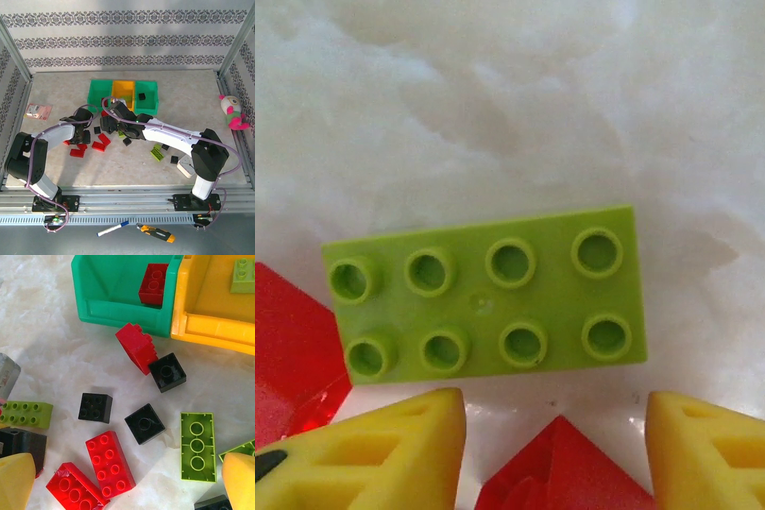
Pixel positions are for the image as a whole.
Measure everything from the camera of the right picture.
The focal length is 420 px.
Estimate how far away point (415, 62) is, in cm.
9.5
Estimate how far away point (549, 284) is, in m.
0.079
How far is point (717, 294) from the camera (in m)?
0.098
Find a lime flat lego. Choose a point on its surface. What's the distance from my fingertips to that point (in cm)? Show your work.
Where the fingertips would meet: pixel (555, 411), depth ≈ 9.4 cm
Lime flat lego: pixel (484, 293), depth ≈ 8.1 cm
Forward = object depth − fingertip depth = 8.1 − 9.4 = -1.3 cm
Right of the fingertips ≈ -1.4 cm
Down from the fingertips ≈ -2.8 cm
Distance = √(forward² + right² + down²) = √((-1.3)² + (-1.4)² + (-2.8)²) = 3.4 cm
